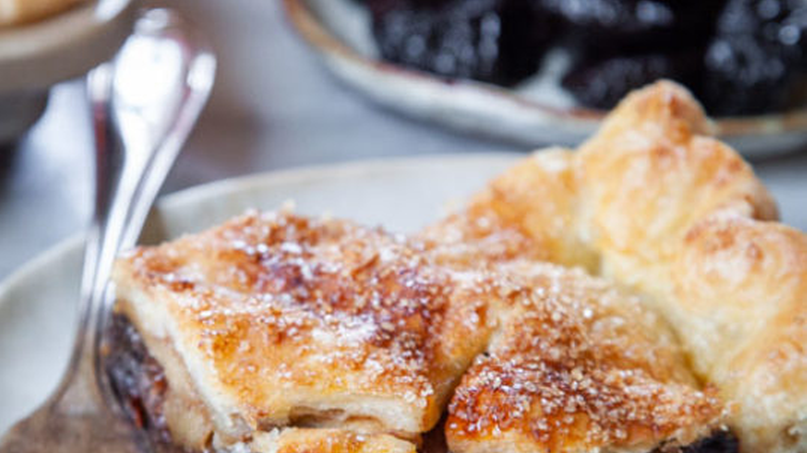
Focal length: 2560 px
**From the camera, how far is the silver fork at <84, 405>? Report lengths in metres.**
Around 0.366 m.

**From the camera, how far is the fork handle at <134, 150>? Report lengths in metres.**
Around 0.414 m.

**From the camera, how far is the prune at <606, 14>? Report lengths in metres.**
Around 0.450 m.

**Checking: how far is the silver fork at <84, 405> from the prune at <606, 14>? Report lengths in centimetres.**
It's about 13.4 cm.

